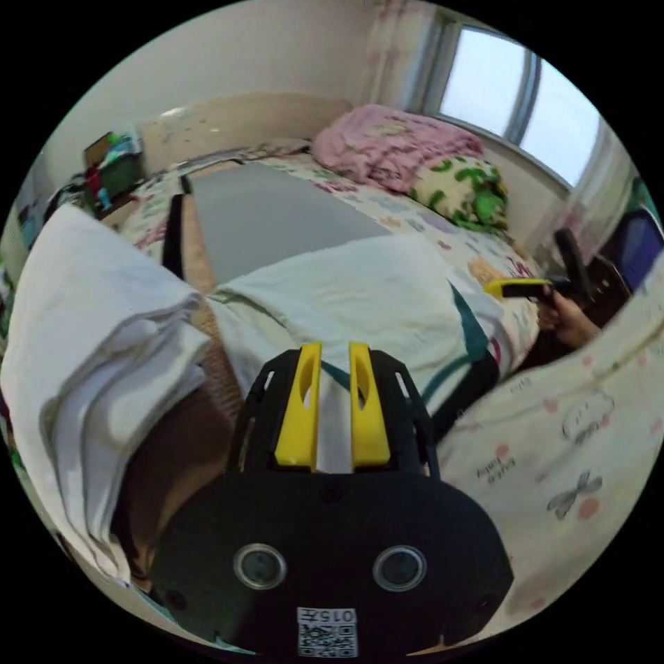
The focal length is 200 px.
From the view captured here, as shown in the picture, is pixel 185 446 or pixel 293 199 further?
pixel 293 199

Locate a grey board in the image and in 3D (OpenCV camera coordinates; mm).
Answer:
(270,221), at (-198, -359, 563)

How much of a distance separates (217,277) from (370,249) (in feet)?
1.308

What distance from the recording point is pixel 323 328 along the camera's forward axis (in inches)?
13.86

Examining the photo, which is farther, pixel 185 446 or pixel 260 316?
pixel 260 316

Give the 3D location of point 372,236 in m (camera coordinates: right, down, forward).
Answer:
(0.126, -0.298, 0.565)

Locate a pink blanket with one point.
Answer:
(389, 144)

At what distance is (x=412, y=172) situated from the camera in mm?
844

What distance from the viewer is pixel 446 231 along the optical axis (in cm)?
75.0

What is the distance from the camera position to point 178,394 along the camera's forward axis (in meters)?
0.151

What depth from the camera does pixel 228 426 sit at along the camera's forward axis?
18.5 cm

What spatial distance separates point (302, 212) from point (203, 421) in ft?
2.216

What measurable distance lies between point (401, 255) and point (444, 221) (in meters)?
0.600

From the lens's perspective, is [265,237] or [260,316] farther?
[265,237]

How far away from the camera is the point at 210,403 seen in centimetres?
18.9

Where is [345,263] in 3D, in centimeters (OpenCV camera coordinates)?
(3.3, -16.8, 46.4)

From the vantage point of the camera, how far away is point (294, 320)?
35.3cm

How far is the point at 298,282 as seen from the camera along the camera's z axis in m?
0.409

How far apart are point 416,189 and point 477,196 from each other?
15.60 inches

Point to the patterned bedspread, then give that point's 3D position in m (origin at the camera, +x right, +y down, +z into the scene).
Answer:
(445, 235), at (0.494, -0.428, 0.717)
